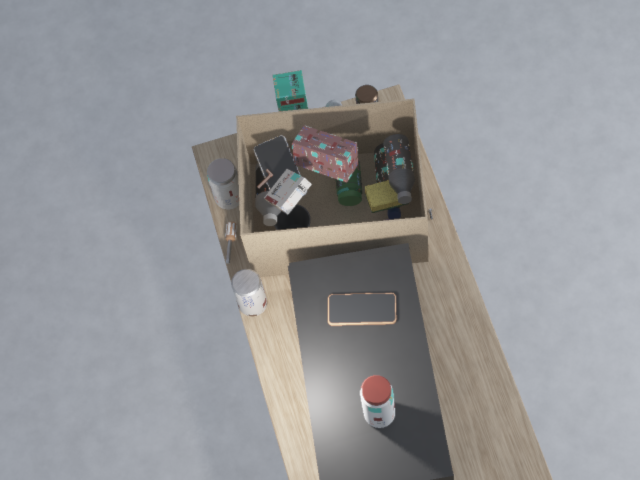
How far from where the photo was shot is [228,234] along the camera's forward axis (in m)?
2.992

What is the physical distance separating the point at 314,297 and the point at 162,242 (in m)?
1.427

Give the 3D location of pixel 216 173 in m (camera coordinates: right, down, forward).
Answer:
(-0.235, -0.151, 2.939)

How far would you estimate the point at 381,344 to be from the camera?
8.815ft

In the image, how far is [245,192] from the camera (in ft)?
9.541

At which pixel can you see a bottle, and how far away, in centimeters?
(399, 166), 284.7 centimeters

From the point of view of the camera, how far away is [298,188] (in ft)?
9.225

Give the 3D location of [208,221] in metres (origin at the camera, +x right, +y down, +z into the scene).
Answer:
(-0.353, -0.059, 4.102)

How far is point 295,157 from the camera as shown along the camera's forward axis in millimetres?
2880

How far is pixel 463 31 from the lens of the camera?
4333mm

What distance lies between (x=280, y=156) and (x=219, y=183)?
15.2 centimetres

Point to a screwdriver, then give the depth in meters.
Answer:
(230, 238), 2.990 meters

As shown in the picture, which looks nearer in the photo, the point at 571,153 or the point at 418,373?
the point at 418,373

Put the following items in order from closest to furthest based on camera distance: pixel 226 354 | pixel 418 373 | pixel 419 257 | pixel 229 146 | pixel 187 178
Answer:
pixel 418 373, pixel 419 257, pixel 229 146, pixel 226 354, pixel 187 178

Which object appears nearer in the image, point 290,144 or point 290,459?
point 290,459

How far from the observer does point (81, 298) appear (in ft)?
13.196

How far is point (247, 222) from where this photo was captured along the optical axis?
2.892 metres

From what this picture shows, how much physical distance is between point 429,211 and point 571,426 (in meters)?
1.049

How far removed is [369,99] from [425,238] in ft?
1.229
